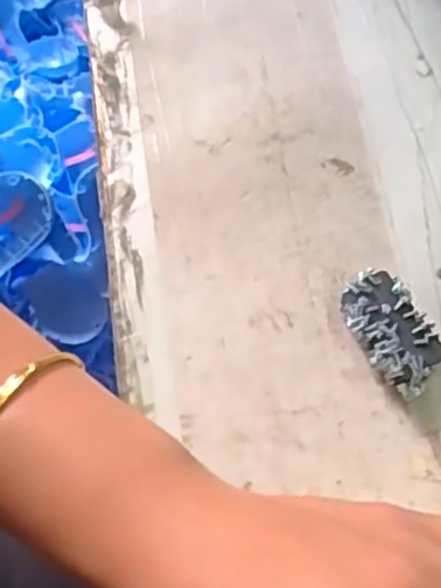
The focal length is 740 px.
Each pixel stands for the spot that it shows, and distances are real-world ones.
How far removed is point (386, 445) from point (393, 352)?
0.134ft

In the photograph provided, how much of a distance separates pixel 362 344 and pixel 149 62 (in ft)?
0.68

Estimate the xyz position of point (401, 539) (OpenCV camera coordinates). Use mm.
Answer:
(51, 68, 208)

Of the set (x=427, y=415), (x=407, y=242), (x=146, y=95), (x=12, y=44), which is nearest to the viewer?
(x=427, y=415)

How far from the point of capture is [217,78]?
412 mm

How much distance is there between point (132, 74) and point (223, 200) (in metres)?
0.10

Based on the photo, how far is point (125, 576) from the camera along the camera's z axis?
0.21 metres

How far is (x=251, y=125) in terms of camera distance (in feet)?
1.30

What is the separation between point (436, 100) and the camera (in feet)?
1.32

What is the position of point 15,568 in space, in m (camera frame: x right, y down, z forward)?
(-0.108, 0.146, 0.411)

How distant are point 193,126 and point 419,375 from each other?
180 millimetres

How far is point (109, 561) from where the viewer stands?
21.2cm

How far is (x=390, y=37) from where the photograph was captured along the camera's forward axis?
419 mm

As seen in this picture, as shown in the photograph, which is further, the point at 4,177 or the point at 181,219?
the point at 4,177

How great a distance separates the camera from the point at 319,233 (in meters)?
0.37

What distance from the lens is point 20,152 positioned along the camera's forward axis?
0.68 metres

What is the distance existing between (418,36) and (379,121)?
0.220 ft

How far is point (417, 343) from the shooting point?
330 mm

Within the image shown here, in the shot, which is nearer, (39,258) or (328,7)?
(328,7)

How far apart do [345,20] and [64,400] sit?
0.29 metres

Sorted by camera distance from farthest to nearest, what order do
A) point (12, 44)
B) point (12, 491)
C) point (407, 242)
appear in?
1. point (12, 44)
2. point (407, 242)
3. point (12, 491)

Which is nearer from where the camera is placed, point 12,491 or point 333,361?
point 12,491

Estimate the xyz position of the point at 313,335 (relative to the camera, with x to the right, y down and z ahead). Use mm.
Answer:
(44, 19, 350)
